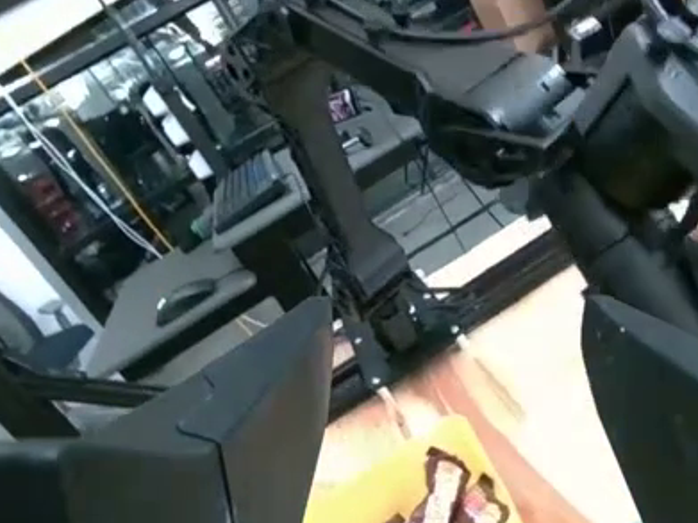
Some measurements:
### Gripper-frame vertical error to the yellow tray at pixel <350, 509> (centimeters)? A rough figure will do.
33 down

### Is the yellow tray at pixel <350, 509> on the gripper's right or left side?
left

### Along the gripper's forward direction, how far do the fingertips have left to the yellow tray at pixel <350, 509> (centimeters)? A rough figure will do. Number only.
26

